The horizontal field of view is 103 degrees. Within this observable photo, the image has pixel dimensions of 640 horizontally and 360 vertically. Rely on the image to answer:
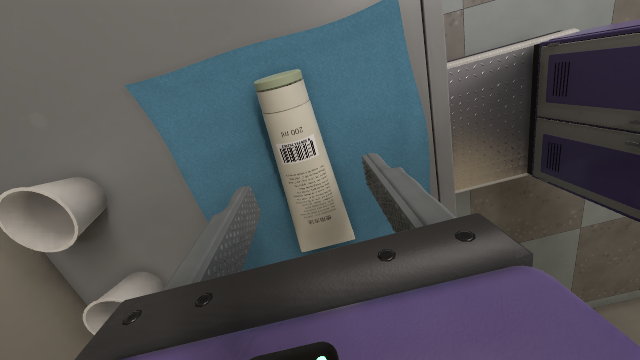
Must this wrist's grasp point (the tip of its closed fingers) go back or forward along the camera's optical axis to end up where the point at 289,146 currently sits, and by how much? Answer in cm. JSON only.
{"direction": "forward", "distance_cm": 2.3}

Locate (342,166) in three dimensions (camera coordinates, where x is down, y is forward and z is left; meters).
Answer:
(-0.014, 0.259, -0.023)

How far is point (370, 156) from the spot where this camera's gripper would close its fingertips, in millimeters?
48

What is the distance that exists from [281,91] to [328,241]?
0.17 m

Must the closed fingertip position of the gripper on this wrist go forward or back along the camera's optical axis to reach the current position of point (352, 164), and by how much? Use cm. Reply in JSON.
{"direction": "forward", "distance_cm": 7.3}

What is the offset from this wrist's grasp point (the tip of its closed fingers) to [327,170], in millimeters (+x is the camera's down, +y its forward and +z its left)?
(-13, 47, -14)

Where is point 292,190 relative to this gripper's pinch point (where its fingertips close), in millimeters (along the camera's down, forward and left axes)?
(6, 51, 18)

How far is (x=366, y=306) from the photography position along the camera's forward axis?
0.05 m

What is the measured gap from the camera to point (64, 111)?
0.23m

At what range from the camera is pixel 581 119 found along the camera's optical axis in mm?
769

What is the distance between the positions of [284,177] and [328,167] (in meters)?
0.04

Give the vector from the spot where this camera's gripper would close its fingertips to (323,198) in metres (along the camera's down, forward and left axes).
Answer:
(0.014, 0.058, -0.011)

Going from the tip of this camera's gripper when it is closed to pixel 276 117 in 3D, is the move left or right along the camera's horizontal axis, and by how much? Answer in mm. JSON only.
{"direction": "left", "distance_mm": 26}

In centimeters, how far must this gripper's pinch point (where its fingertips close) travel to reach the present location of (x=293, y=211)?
7.6

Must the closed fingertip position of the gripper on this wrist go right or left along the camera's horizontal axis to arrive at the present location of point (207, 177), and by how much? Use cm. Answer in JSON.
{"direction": "left", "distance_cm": 10.5}

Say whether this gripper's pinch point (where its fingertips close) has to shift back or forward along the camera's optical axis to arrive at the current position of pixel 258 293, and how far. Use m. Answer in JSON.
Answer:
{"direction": "back", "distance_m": 0.120}

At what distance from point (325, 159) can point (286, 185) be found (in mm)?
44

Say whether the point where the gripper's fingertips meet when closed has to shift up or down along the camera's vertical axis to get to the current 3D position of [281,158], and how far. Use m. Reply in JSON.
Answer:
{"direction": "up", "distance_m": 0.022}

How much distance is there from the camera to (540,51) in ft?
2.78

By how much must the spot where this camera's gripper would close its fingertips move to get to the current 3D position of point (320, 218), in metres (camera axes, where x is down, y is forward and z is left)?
(0.035, 0.072, -0.008)
